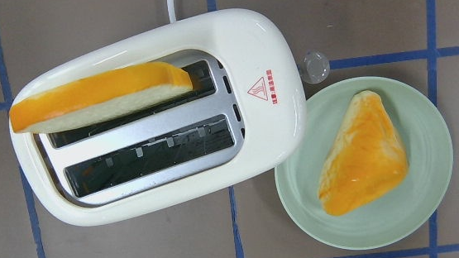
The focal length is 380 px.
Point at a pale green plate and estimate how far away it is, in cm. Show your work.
Pixel: (383, 222)
Edges: (330, 244), (405, 84)
Size in the image = √((405 - 330)² + (244 - 84)²) = 177 px
Actual size ≈ 19.8 cm
Depth = focal length × actual size / size in the image = 380 × 19.8 / 177 = 42.5 cm
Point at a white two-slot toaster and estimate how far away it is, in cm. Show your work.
Pixel: (146, 161)
Edges: (21, 166), (298, 71)
Size in the image = √((298 - 21)² + (166 - 71)²) = 293 px
Actual size ≈ 21.7 cm
Depth = focal length × actual size / size in the image = 380 × 21.7 / 293 = 28.1 cm
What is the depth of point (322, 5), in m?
0.419
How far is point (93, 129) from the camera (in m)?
0.293
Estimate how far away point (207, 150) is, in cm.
29.6
